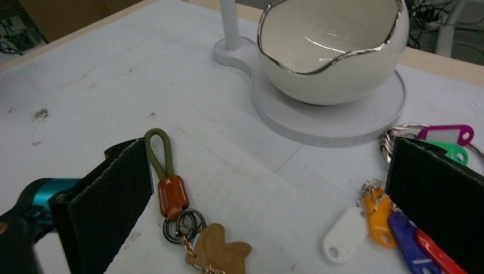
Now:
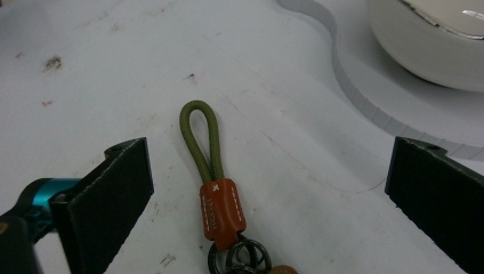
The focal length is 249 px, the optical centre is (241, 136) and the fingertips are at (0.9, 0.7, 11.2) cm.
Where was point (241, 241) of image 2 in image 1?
[184, 211]
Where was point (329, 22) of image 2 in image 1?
[248, 71]
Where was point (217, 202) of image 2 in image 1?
[169, 191]
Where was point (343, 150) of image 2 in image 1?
[256, 151]
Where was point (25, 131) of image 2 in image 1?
[17, 165]
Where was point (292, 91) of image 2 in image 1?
[224, 118]
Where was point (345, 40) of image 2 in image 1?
[257, 83]
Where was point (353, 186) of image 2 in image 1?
[262, 172]
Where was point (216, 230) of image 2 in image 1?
[168, 207]
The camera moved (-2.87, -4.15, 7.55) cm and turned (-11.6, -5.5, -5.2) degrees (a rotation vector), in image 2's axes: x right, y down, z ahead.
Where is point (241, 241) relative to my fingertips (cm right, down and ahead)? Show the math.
In image 1: (184, 211)
Lens distortion: small
With the camera's turn undone = (184, 211) rotated by (11.6, 5.5, 5.2) degrees = (206, 154)
Shift in y = 154 - 241 = -87 px
Pixels from centre = 154 - 136 = 18 px
Depth = (focal length * move down - pixels from centre * move ahead) / shift = (249 * (-4.15) - 18 * 7.55) / (-87) = (-1033.35 - 135.9) / (-87) = -1169.25 / (-87) = 13.4 cm
Right of the camera = (x - centre x) * depth / focal length = (241 - 241) * 13.4 / 249 = 0.0 cm
Down from the camera = (y - centre y) * depth / focal length = (241 - 136) * 13.4 / 249 = 5.7 cm
From the fingertips = (right, down, depth) - fingertips = (0.0, 5.7, 13.4) - (0.9, 0.7, 11.2) = (-0.9, 5.0, 2.2) cm
Between the fingers? no
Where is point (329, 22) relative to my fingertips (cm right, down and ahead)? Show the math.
In image 1: (248, 71)
Lens distortion: small
With the camera's turn undone = (248, 71) rotated by (11.6, 5.5, 5.2) degrees = (282, 15)
Shift in x = 282 - 329 = -47 px
Pixels from centre = 282 - 241 = 41 px
Depth = (focal length * move right - pixels from centre * move ahead) / shift = (249 * (-2.87) - 41 * 7.55) / (-47) = (-714.63 - 309.55) / (-47) = -1024.18 / (-47) = 21.8 cm
Right of the camera: about 7.7 cm
Down from the camera: about -10.1 cm
From the fingertips = (right, down, depth) - fingertips = (7.7, -10.1, 21.8) - (0.9, 0.7, 11.2) = (6.8, -10.8, 10.6) cm
Between the fingers? no
